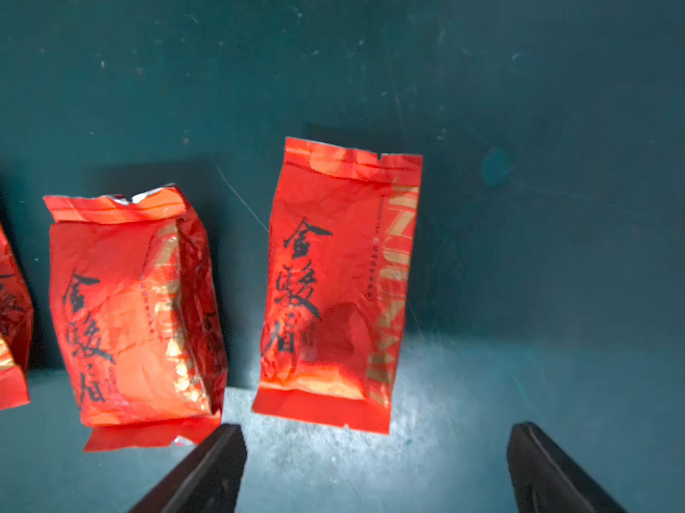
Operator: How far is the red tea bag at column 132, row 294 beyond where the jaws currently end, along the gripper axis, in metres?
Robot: About 0.040 metres
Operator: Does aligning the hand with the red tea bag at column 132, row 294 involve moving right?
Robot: No
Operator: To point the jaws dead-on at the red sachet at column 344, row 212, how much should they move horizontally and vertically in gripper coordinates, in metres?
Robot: Left by 0.010 metres and up by 0.049 metres
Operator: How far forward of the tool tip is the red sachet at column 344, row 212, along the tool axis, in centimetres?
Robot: About 5.0 centimetres
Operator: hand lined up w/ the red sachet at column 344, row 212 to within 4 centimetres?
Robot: No
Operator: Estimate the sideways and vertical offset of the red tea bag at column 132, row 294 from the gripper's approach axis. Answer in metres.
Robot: Left by 0.089 metres and up by 0.023 metres
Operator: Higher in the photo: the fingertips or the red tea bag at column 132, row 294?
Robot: The red tea bag at column 132, row 294
